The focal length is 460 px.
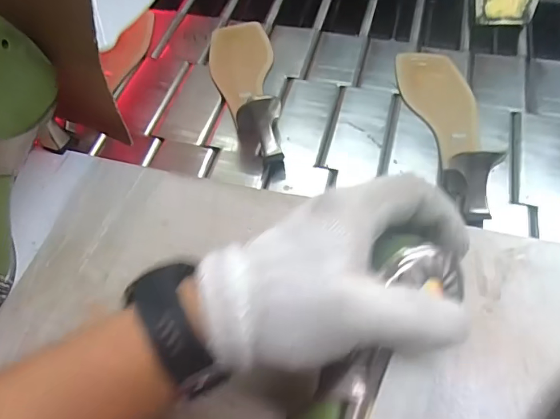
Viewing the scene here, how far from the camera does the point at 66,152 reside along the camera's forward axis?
427mm

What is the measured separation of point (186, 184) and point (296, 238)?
19.7cm

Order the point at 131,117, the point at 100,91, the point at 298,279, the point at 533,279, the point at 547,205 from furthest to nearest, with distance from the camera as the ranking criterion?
the point at 131,117 → the point at 547,205 → the point at 100,91 → the point at 533,279 → the point at 298,279

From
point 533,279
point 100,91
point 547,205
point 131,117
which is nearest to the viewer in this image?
point 533,279

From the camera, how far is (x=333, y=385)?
8.99 inches

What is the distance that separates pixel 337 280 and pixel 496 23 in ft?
1.745

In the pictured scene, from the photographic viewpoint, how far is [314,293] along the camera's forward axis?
203 mm

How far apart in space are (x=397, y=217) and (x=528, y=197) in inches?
10.87

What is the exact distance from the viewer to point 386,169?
47.1 centimetres

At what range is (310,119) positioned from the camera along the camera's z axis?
1.680ft

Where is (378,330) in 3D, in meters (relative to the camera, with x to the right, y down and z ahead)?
(0.043, 0.053, 0.203)

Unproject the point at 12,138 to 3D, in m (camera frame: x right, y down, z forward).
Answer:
(-0.195, -0.052, 0.329)

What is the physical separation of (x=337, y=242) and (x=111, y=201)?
0.812ft

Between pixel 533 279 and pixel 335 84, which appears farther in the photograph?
pixel 335 84

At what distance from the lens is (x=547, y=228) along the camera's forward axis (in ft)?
1.410

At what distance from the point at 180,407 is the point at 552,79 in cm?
52.5

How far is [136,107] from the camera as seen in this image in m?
0.541

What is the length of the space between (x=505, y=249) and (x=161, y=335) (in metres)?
0.273

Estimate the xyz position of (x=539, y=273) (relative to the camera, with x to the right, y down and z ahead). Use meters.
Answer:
(0.193, 0.048, 0.345)

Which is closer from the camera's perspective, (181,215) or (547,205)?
(181,215)

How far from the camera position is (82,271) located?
0.353 meters

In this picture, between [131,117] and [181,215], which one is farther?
[131,117]

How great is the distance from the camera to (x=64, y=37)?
1.143 feet
